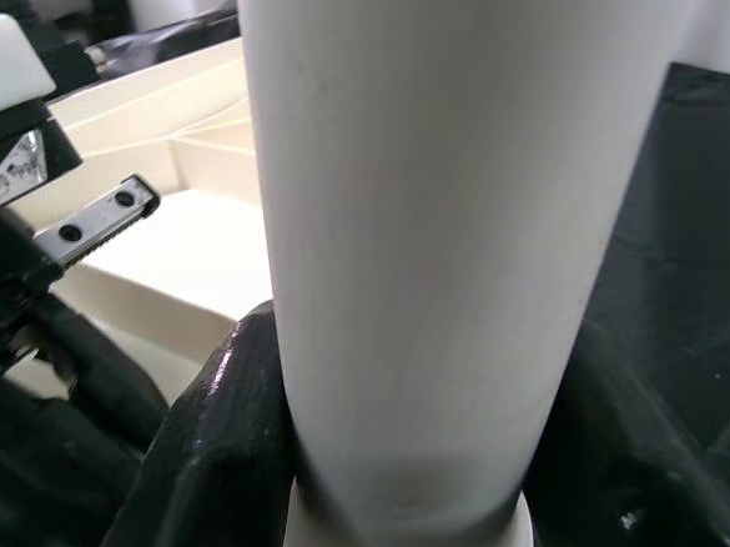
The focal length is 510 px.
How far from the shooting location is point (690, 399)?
231 mm

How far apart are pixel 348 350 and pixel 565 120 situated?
3.1 cm

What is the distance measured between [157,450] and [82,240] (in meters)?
0.110

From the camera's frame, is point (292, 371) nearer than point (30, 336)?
Yes

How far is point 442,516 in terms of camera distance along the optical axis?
0.062m

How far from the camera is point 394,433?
2.19 inches

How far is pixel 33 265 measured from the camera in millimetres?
127

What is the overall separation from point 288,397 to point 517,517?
0.035 metres

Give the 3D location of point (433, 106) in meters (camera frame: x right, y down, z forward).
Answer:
(0.006, -0.015, 0.047)

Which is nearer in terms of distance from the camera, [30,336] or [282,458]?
[282,458]

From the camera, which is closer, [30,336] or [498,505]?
[498,505]

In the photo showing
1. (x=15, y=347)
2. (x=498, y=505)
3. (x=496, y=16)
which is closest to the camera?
(x=496, y=16)

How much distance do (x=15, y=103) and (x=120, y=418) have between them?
0.092 m

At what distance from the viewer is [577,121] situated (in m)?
0.048

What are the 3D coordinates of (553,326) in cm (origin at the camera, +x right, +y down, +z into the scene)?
(2.0, 0.6, 5.3)

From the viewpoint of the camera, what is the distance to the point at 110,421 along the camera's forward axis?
14.6 centimetres

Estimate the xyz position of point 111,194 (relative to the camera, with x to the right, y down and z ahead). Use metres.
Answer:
(-0.078, -0.024, 0.153)

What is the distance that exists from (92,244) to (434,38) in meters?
0.136

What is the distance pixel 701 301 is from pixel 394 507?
29.6cm

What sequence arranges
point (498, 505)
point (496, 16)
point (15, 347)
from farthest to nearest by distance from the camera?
point (15, 347), point (498, 505), point (496, 16)

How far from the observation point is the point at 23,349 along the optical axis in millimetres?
144

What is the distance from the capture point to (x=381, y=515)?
62 mm

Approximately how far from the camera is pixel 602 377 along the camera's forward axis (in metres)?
0.062
